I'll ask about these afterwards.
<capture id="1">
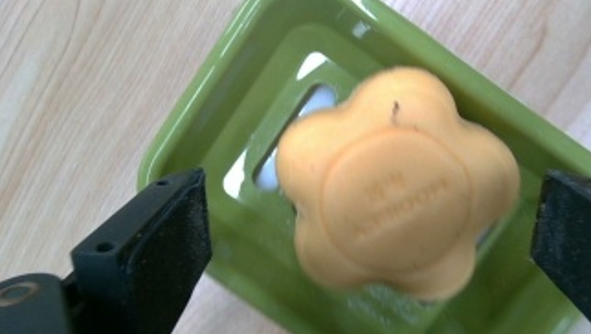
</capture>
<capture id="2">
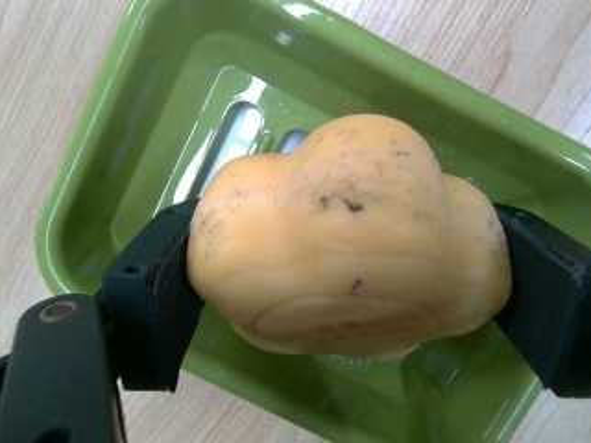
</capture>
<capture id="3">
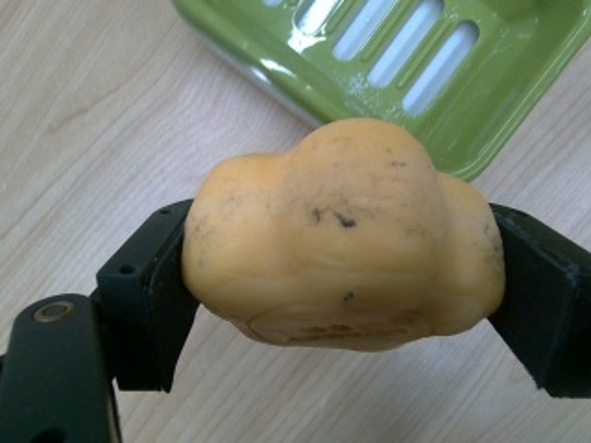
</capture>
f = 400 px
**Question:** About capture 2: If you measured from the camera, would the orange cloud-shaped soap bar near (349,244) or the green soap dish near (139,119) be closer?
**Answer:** the orange cloud-shaped soap bar

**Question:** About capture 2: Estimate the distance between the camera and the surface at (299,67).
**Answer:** 104 mm

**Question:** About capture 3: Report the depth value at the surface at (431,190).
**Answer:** 66 mm

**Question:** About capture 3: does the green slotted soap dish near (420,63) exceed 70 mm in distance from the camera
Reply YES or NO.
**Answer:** YES

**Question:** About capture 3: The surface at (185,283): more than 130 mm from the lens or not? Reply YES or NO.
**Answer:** NO

